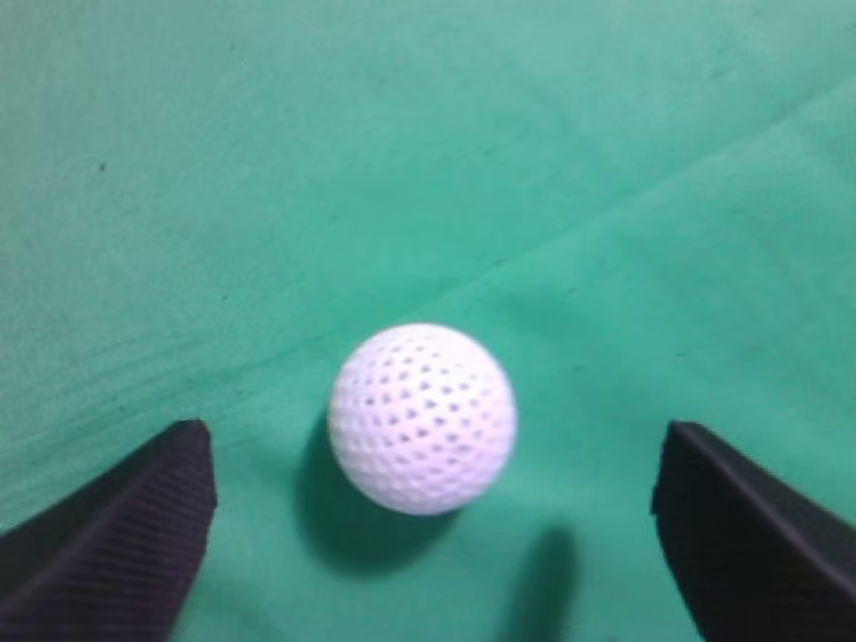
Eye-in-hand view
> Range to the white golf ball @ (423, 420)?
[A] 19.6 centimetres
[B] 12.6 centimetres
[B] 12.6 centimetres
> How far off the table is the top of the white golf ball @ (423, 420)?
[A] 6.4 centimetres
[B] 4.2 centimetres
[B] 4.2 centimetres
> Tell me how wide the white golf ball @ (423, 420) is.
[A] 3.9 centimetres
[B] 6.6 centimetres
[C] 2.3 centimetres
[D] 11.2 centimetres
[A] 3.9 centimetres
